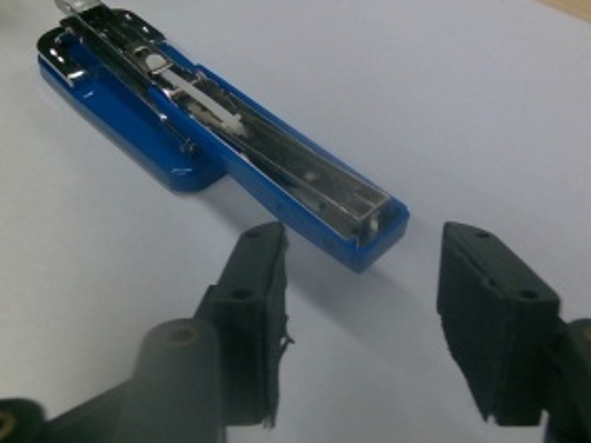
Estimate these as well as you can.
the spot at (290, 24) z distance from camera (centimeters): 27.2
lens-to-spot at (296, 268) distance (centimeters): 16.7
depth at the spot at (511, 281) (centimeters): 7.2
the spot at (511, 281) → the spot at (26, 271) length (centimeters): 16.5
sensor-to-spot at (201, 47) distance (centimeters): 25.8
